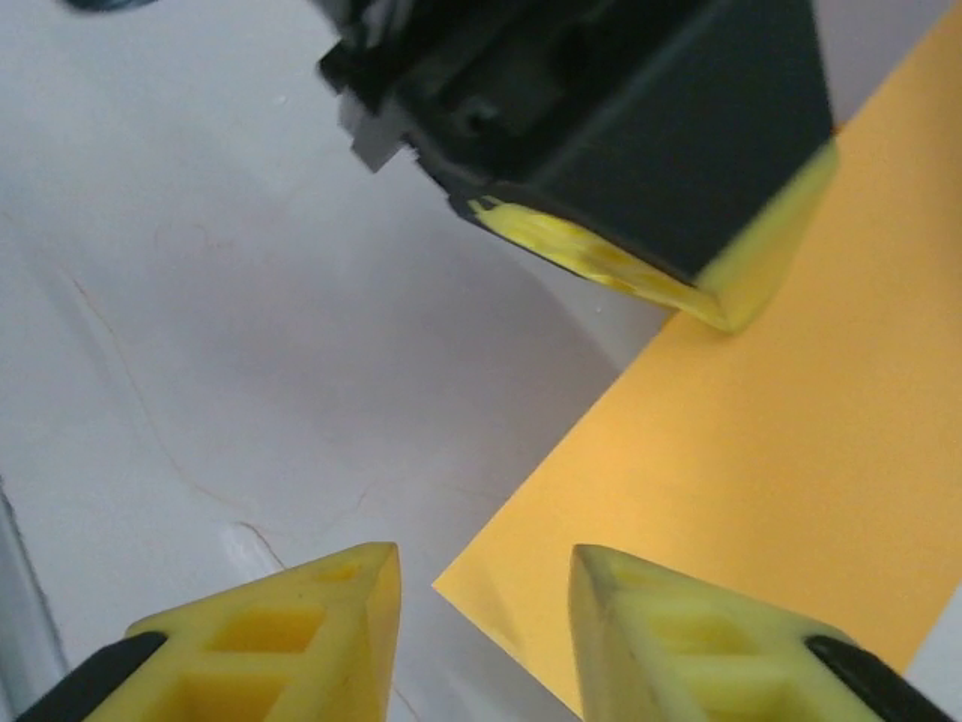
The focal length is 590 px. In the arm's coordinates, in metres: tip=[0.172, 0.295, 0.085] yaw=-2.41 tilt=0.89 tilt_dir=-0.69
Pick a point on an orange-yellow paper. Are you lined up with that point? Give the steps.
Orange-yellow paper: pixel (776, 462)
Spot straight below the gripper: (512, 582)
Offset right in the picture ~ 0.058 m
Offset up in the picture ~ 0.024 m
Picture right, in the arm's axes = (cos(yaw), sin(yaw)) = (cos(-2.41), sin(-2.41)) = (-0.744, -0.668)
Picture up, in the arm's axes = (-sin(yaw), cos(yaw)) = (0.668, -0.744)
Move = offset right * picture right + offset up * picture up = 0.058 * (-0.744, -0.668) + 0.024 * (0.668, -0.744) = (-0.027, -0.057) m
New position = tip + move = (0.172, 0.295) + (-0.027, -0.057) = (0.145, 0.238) m
Length of the move = sqrt((-0.027)**2 + (-0.057)**2) = 0.063 m
Lined up (within 0.02 m)? 0.063 >= 0.02, so no
